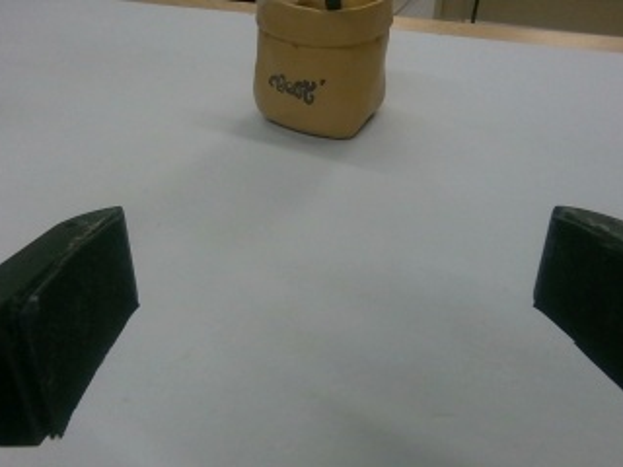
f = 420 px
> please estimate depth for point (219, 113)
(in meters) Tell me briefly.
That's 0.297 metres.
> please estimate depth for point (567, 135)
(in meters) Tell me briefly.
That's 0.256 metres.
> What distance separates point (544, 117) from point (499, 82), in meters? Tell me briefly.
Around 0.056 metres, point to point.
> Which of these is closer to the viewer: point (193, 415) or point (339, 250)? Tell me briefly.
point (193, 415)
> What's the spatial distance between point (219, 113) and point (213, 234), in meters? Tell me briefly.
Roughly 0.124 metres.
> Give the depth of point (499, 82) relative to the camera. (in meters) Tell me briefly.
Around 0.314 metres.
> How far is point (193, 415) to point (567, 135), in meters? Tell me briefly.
Estimated: 0.256 metres.
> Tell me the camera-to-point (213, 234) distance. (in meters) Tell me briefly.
Somewhere near 0.209 metres.
